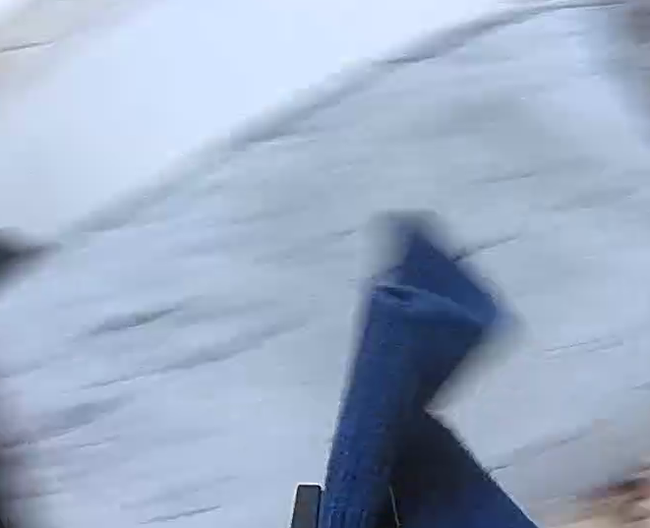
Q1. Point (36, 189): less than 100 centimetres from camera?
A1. Yes.

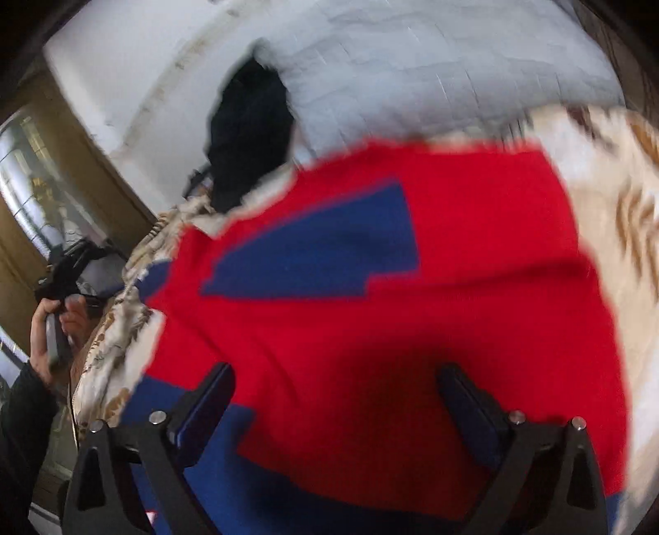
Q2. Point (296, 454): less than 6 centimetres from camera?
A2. No.

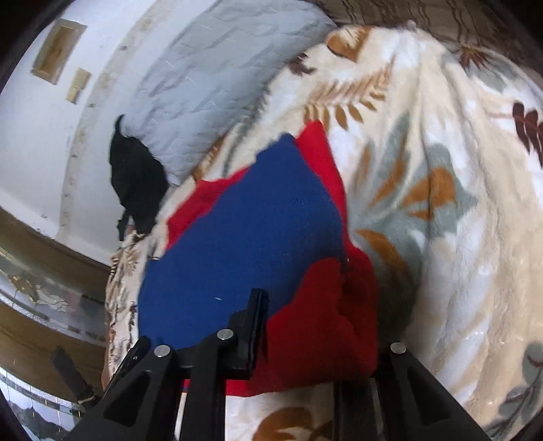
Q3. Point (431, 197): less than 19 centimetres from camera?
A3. Yes.

